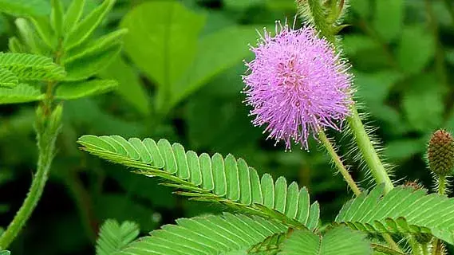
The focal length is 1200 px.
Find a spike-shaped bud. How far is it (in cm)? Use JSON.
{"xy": [442, 153], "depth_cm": 19.7}
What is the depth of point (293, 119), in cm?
20.0
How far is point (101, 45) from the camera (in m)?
0.23
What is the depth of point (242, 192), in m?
0.18
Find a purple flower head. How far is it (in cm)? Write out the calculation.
Pixel: (298, 86)
Endpoints: (280, 25), (307, 148)
Apparent size = √((307 − 280)² + (148 − 25)²) = 126 px
Physical size ≈ 2.1 cm
Depth = focal length × physical size / apparent size = 1200 × 2.1 / 126 = 20.0 cm
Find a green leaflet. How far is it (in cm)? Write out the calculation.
Pixel: (210, 178)
Endpoints: (80, 137), (317, 211)
Apparent size = √((317 − 80)² + (211 − 137)²) = 248 px
Physical size ≈ 3.8 cm
Depth = focal length × physical size / apparent size = 1200 × 3.8 / 248 = 18.4 cm
